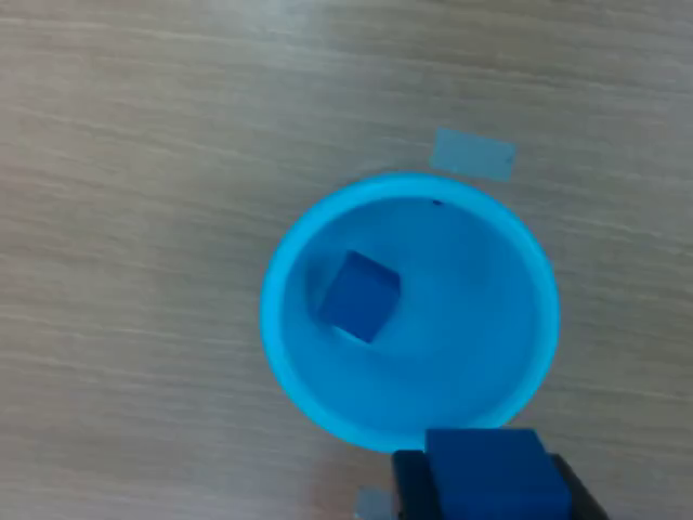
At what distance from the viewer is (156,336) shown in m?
0.311

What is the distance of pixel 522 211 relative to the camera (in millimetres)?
284

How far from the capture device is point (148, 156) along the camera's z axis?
28.7 centimetres

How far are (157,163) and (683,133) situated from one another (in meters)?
0.219

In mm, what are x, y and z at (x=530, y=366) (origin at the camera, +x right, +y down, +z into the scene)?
(63, 35, 225)

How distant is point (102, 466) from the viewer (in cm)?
33.2

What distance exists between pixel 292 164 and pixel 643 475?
218mm

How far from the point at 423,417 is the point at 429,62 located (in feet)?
0.462

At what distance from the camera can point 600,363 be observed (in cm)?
30.0

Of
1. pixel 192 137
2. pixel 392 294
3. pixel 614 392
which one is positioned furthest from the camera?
pixel 614 392

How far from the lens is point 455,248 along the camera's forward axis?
0.927 feet

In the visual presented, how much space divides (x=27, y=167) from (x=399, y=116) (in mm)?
163

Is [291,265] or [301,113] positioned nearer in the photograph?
[291,265]

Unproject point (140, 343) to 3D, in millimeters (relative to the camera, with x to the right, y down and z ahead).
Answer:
(-96, 38, 312)

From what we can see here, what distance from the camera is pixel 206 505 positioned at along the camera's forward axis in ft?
1.098

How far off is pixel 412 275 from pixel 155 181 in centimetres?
11.9

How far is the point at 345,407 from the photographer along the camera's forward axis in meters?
0.246

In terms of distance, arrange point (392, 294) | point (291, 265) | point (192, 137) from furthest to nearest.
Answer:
point (192, 137)
point (392, 294)
point (291, 265)

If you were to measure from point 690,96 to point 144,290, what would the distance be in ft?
0.807

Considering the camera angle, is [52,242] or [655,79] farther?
[52,242]

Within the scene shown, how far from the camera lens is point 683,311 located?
0.955ft

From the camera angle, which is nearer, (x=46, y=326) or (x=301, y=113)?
(x=301, y=113)

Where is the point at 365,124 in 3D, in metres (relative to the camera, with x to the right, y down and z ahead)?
(0.008, -0.058, 0.278)
